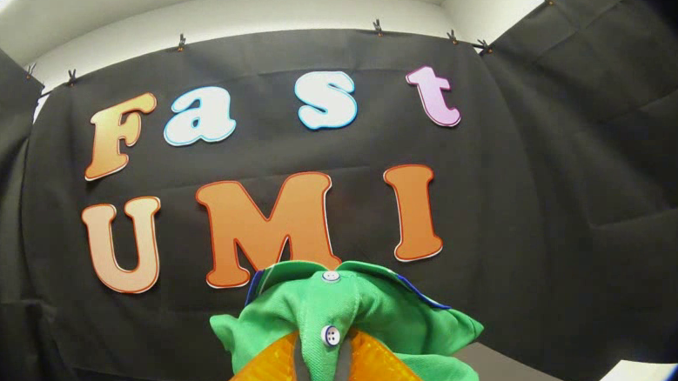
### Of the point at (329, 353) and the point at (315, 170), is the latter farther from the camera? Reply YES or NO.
YES

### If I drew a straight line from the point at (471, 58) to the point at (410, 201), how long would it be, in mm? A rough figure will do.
880 mm

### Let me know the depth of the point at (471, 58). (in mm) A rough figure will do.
1056 mm

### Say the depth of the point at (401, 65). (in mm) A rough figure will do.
980 mm

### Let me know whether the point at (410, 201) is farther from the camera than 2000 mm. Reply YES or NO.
NO

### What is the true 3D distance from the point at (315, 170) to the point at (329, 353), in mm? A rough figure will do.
724 mm

